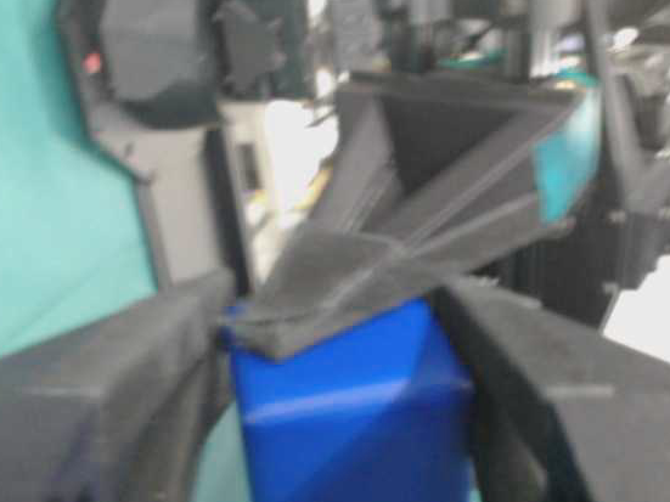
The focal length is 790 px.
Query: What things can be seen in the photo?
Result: gripper fingers, a blue object, grey and black mechanical parts, a teal surface
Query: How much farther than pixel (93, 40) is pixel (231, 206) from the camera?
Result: approximately 0.202m
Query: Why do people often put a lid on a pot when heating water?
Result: A lid keeps the heat in, so the water boils sooner.
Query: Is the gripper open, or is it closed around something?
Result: The gripper is closed around something.
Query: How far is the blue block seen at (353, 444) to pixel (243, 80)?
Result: approximately 0.430m
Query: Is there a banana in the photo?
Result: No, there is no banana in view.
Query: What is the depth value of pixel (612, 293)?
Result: approximately 0.216m
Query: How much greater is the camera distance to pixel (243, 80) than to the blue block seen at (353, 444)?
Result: approximately 0.399m
